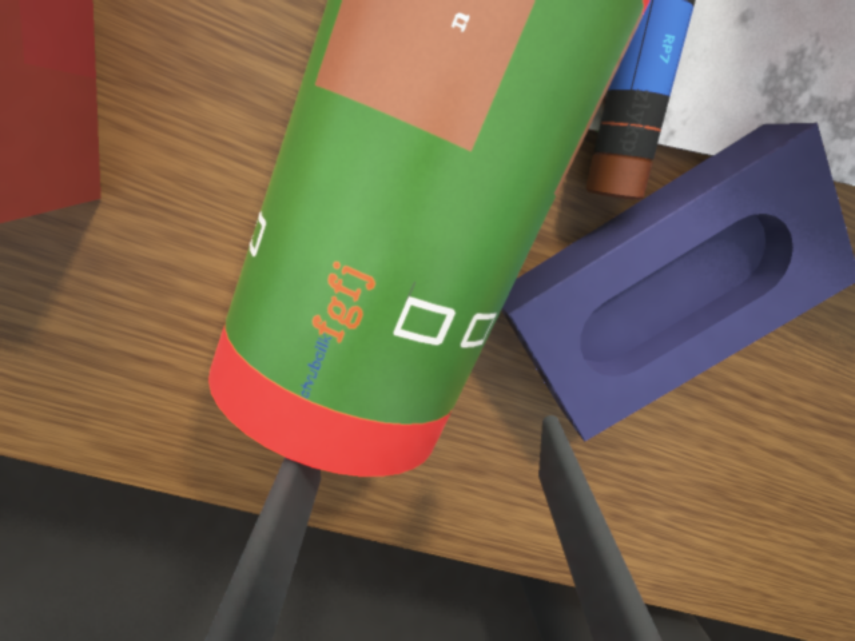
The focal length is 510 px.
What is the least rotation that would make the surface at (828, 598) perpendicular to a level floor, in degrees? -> 90°.
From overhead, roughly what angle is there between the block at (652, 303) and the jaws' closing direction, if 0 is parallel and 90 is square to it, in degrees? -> 31°.
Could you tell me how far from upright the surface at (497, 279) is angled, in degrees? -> 48°.
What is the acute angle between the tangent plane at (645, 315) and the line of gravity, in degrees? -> 90°.
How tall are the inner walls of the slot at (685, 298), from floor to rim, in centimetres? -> 1.2 centimeters.
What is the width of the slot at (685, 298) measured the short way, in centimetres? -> 2.8 centimeters.
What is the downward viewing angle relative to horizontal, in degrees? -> 69°.
